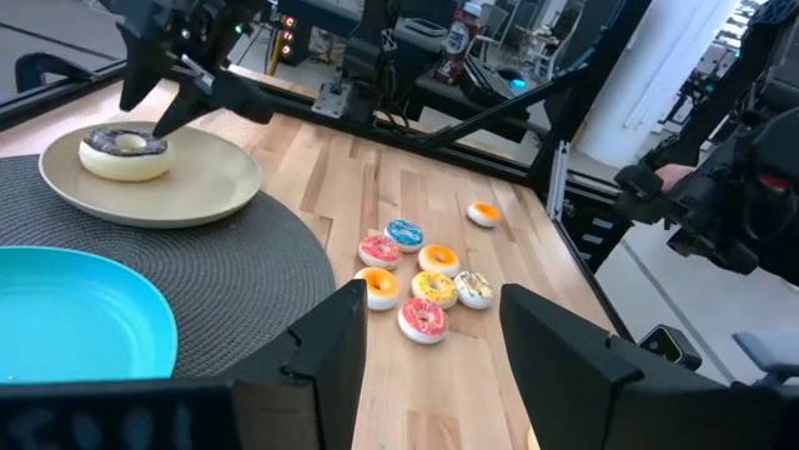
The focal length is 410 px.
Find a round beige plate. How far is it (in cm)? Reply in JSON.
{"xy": [209, 185], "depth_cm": 44.5}
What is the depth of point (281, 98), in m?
0.70
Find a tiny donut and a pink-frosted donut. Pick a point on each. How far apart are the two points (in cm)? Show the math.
Tiny donut: pixel (422, 319), depth ≈ 36.7 cm
Pink-frosted donut: pixel (378, 249), depth ≈ 43.3 cm
Gap in the image plane ≈ 7.4 cm
Depth gap = 43.3 - 36.7 = 6.6 cm
Distance = √(gap in the image plane² + depth gap²) = √(7.4² + 6.6²) = 9.9 cm
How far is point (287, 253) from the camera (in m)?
0.40
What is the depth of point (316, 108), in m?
0.70
